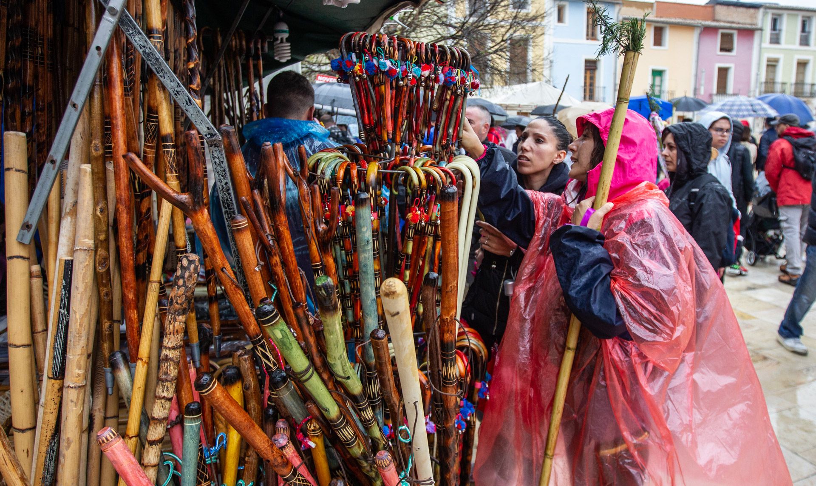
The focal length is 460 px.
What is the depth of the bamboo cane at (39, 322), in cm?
118.8
